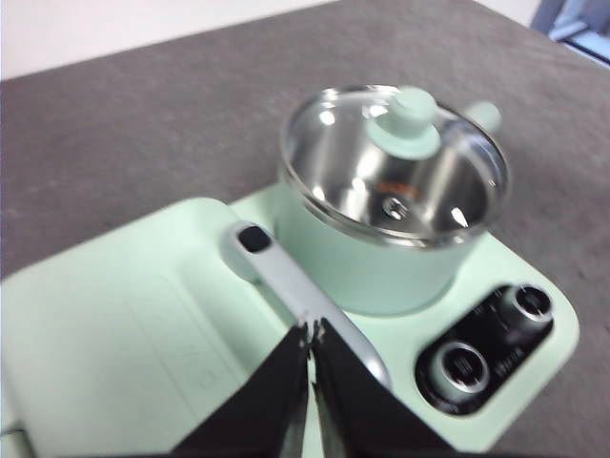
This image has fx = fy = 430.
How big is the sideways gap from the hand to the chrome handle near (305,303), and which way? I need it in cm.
Estimate: 0.5 centimeters left.

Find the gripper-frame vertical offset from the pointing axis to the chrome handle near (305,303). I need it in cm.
You'd move 5.1 centimeters down.

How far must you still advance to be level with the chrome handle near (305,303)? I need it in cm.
10.5 centimeters along the approach axis.

